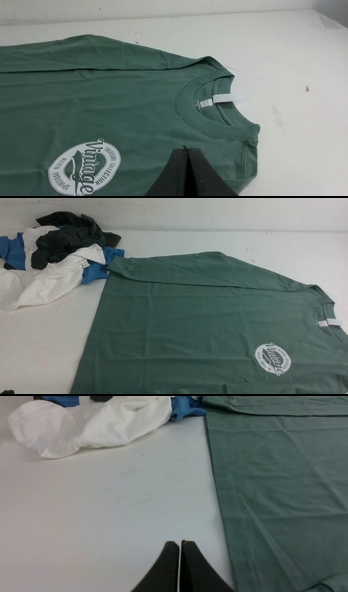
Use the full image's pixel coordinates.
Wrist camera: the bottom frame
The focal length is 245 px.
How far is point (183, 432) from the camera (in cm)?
45.4
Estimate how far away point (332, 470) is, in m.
0.34
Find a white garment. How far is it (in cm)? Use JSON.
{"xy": [89, 425], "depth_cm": 39.9}
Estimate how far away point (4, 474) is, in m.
0.38
